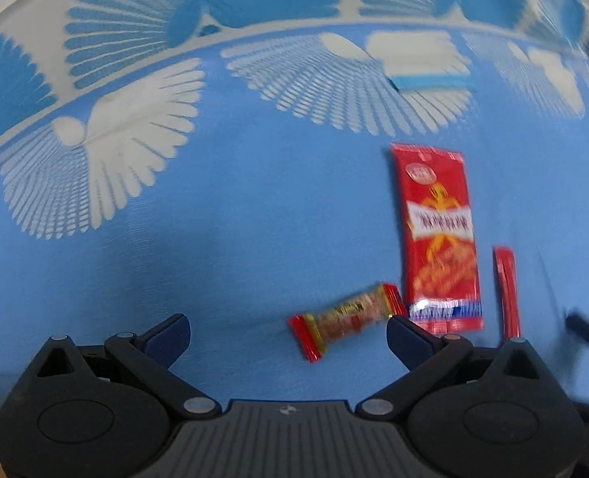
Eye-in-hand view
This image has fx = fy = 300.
- Estimate the distance between the camera and the spot at pixel [316, 397].
Options: 17.1 cm | 9.0 cm
- 17.1 cm
- Which of these two is further from the camera: the spot at pixel [510, 116], the spot at pixel [255, 331]?
Options: the spot at pixel [255, 331] | the spot at pixel [510, 116]
- the spot at pixel [510, 116]
- How far is it from the spot at pixel [316, 397] over to the spot at pixel [417, 10]?
Options: 25.5 cm | 40.2 cm
- 40.2 cm
- Find the real distance, not the image one, between the spot at pixel [510, 116] and the spot at pixel [255, 331].
Options: 3.3 cm | 15.5 cm | 33.5 cm | 7.2 cm
- 33.5 cm
